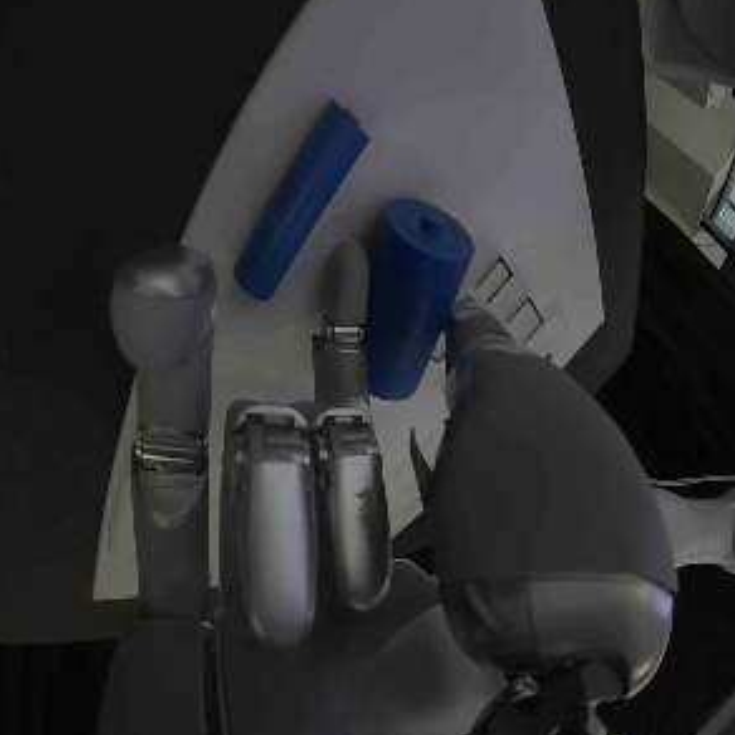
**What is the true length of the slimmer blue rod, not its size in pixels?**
Based on the photo, the length of the slimmer blue rod is estimated at 52 mm.

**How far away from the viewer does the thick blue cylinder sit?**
The camera is separated from the thick blue cylinder by 109 mm.

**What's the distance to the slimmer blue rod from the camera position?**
The distance from the camera to the slimmer blue rod is 88 mm.

